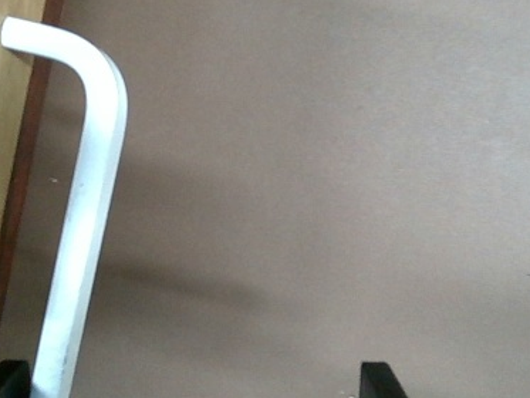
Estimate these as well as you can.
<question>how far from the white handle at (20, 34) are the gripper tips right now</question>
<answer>0.111 metres</answer>
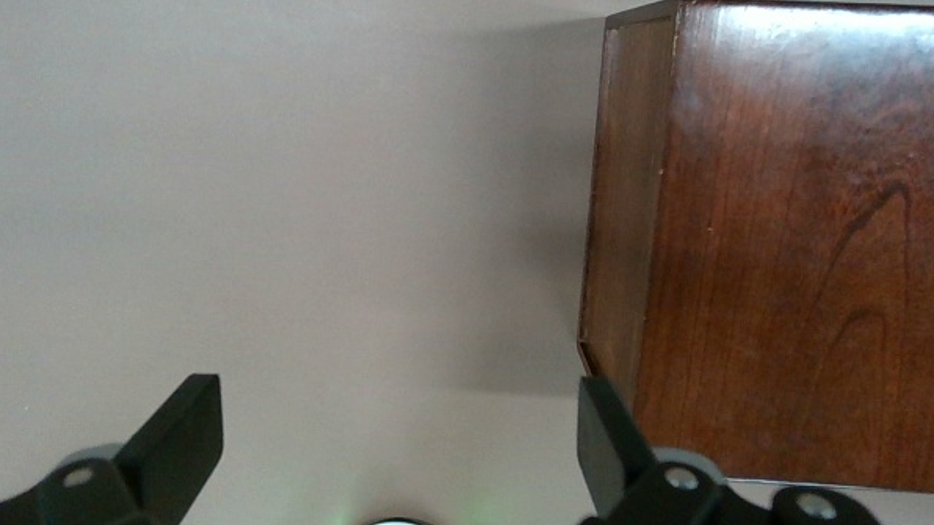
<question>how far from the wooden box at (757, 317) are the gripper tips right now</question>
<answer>0.349 metres</answer>
